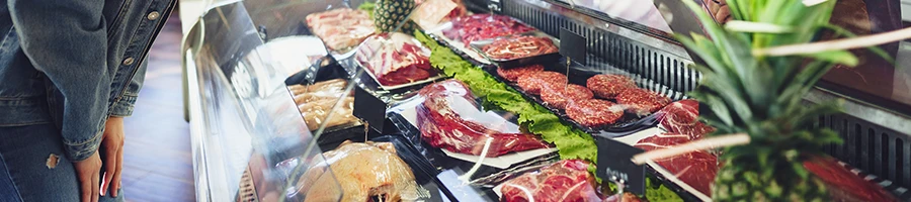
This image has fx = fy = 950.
How long would the raw meat at x=461, y=128 be if I held it up to a ruler (meters)? Answer: 0.27 m
Please give distance of the ground beef patty at x=594, y=112 from the denim jacket sleeve at x=130, y=94. Report lengths in meters. Answer: 0.92 m
I'd like the distance from the camera to the ground beef patty at x=594, y=112. Report lengths in meters. Answer: 1.86 m
How long is the ground beef patty at x=594, y=112 in actual size (meters)? Answer: 0.11 m
